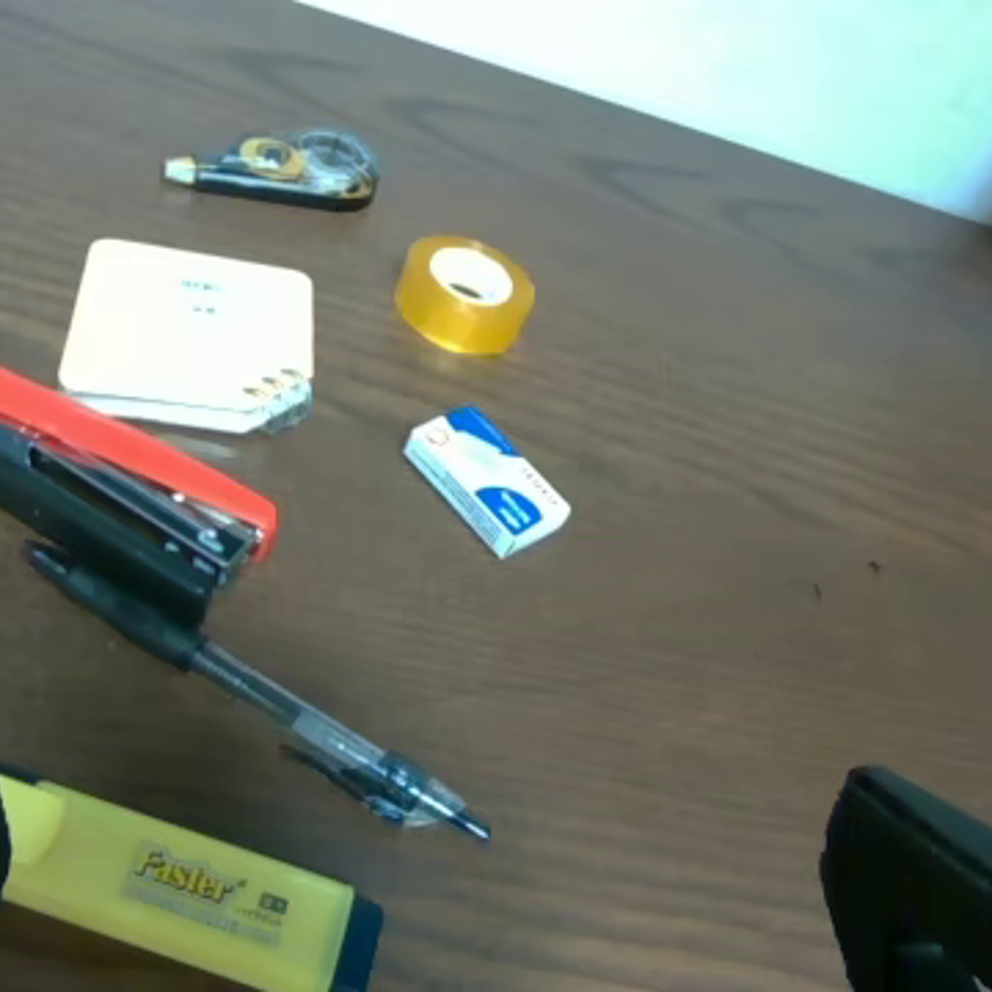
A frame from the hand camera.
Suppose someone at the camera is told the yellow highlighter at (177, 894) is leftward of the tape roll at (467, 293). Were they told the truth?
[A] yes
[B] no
A
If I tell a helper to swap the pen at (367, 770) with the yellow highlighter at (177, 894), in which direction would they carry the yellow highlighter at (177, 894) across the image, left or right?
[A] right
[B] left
A
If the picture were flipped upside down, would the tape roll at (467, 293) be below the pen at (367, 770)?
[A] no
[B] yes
B
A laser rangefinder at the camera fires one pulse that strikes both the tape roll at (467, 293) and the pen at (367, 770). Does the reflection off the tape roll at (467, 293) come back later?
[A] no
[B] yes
B
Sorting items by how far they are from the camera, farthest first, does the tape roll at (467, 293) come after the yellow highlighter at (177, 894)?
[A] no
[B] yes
A
